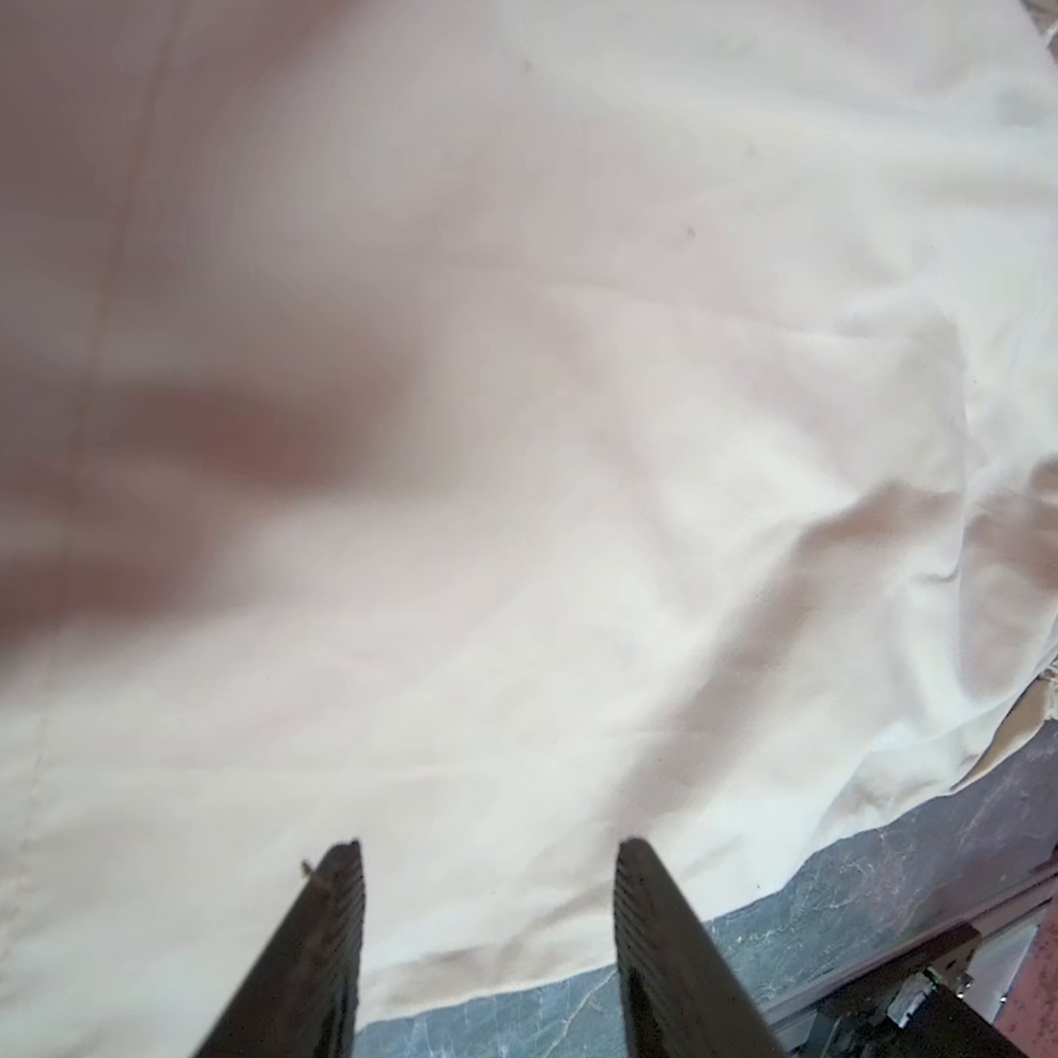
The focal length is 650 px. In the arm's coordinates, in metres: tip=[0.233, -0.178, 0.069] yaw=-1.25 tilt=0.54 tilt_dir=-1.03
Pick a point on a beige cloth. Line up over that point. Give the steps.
Beige cloth: at (529, 348)
Spot straight below the gripper: (340, 665)
Offset right in the image ≈ 0.047 m
Offset up in the image ≈ 0.061 m
Image right, in the arm's axes = (cos(yaw), sin(yaw)) = (cos(-1.25), sin(-1.25)) = (0.315, -0.949)
Image up, in the arm's axes = (-sin(yaw), cos(yaw)) = (0.949, 0.315)
Move = offset right × image right + offset up × image up = 0.047 × (0.315, -0.949) + 0.061 × (0.949, 0.315) = (0.073, -0.025) m
Target = tip + move = (0.233, -0.178) + (0.073, -0.025) = (0.306, -0.203) m
Distance to move = √(0.073² + (-0.025)²) = 0.077 m
Already lined up (within 0.02 m)? 0.077 ≥ 0.02, so no
